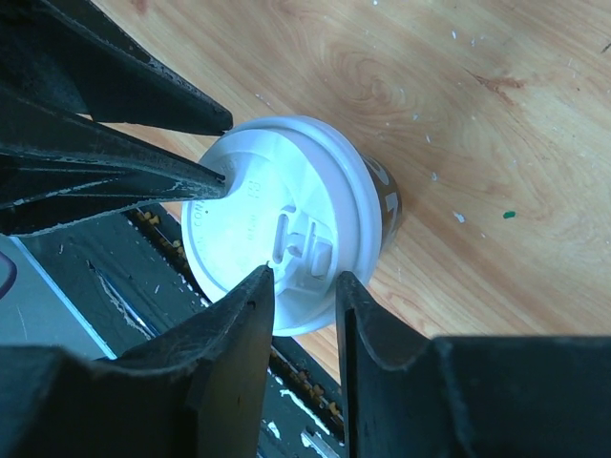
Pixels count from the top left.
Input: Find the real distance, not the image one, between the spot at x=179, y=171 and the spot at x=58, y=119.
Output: 3.9 centimetres
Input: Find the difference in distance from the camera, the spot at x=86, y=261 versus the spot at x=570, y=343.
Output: 34.2 centimetres
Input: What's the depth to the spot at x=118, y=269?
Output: 36.2 centimetres
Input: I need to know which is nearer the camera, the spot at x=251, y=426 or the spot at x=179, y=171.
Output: The spot at x=251, y=426
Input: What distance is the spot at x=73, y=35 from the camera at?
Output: 12.8 centimetres
